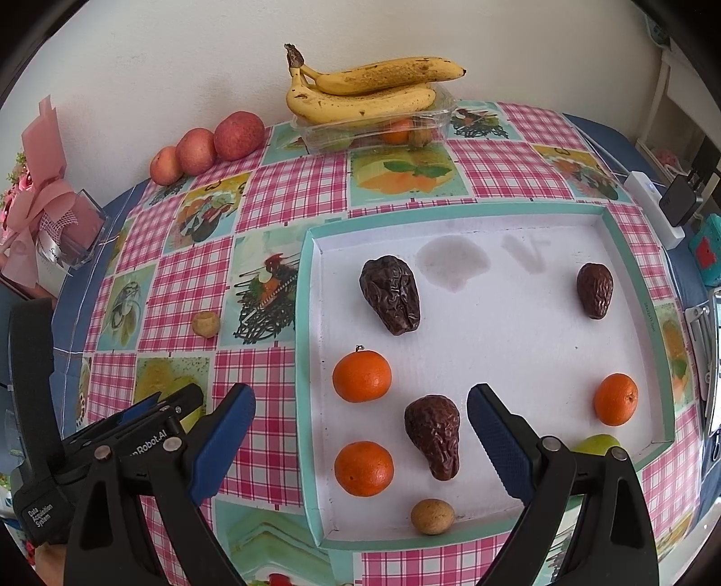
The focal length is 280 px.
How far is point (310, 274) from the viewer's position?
0.212 metres

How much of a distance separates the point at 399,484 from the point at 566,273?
21.3cm

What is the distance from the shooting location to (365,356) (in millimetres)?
161

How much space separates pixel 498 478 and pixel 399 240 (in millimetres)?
197

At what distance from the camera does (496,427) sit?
0.080 m

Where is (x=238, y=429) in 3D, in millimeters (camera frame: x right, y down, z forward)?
(-45, 45, 89)

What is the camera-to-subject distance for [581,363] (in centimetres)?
15.8

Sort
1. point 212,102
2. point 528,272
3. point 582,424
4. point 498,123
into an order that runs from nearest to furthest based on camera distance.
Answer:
point 582,424, point 528,272, point 498,123, point 212,102

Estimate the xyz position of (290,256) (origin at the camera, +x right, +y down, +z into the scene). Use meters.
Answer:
(-0.062, -0.048, 0.242)

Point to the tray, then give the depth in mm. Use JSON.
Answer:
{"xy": [311, 316], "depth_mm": 202}

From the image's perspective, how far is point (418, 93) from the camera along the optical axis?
234 millimetres

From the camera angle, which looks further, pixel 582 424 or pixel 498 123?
pixel 498 123

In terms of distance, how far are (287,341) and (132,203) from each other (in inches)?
19.22

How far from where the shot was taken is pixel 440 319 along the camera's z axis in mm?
193

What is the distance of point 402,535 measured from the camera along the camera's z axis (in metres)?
0.132

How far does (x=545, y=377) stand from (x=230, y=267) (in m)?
0.289

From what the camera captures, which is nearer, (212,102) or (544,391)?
(544,391)

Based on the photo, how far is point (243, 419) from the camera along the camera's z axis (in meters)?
0.095
